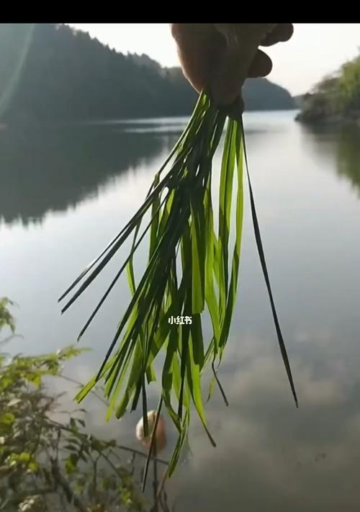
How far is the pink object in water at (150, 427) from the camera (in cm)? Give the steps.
Endpoints: (155, 411), (155, 451)
Real size ≈ 5.8 cm
Size in the image = 451 - 411 = 40 px
Focal length ≈ 530 px
Distance = focal length * real size / size in the image = 530 * 5.8 / 40 = 76.8 cm
